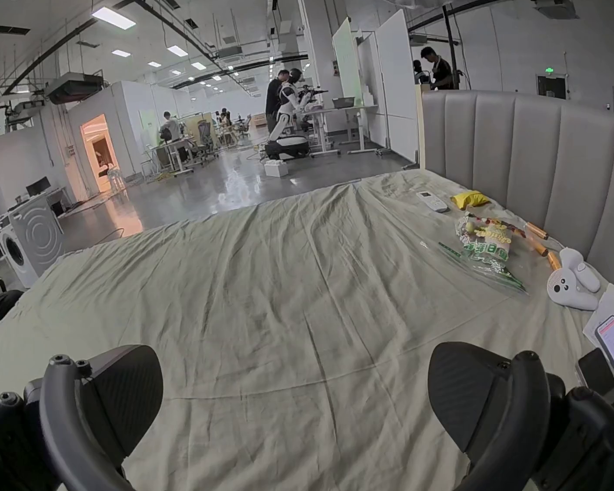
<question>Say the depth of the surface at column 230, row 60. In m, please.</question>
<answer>5.627</answer>
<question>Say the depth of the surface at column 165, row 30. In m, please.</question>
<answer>4.073</answer>
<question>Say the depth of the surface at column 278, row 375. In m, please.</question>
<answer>0.339</answer>
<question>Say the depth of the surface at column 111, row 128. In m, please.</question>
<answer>4.849</answer>
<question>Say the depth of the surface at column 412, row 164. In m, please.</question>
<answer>2.618</answer>
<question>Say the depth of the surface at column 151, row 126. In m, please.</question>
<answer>5.713</answer>
